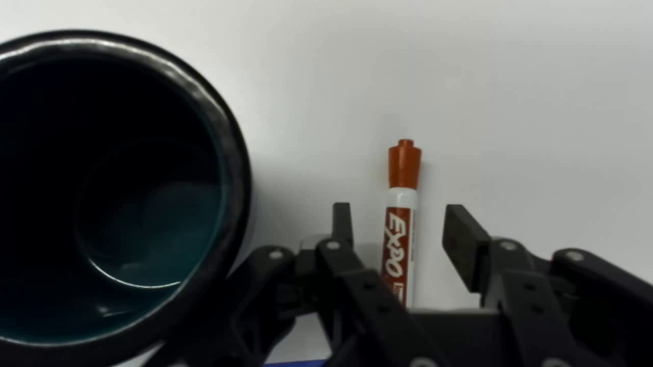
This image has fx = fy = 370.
> Tell me the distance between the camera and the mug at pixel (231, 168). Measure in centimeters. Leave out the unit.
11.8
> Nearer to camera: point (395, 313), or the marker at pixel (404, 168)?
point (395, 313)
> So how far away from us is point (459, 47) in this picture? Measure in centimeters. Leave out the unit.
24.1
> What's the camera depth reading for point (381, 127)? Measure in centimeters. Leave out the unit.
22.7
